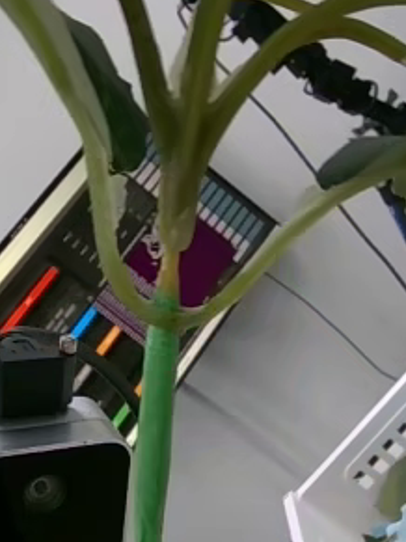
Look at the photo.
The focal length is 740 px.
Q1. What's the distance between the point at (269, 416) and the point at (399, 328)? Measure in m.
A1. 0.487 m

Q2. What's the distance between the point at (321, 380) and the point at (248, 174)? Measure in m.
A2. 0.691 m

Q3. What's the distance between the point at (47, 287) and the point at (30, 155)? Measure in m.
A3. 0.499 m

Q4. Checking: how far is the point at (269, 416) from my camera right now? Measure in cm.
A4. 237.9 cm

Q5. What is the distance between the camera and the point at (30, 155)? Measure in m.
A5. 2.223 m

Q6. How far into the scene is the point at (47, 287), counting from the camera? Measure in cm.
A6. 194.5 cm

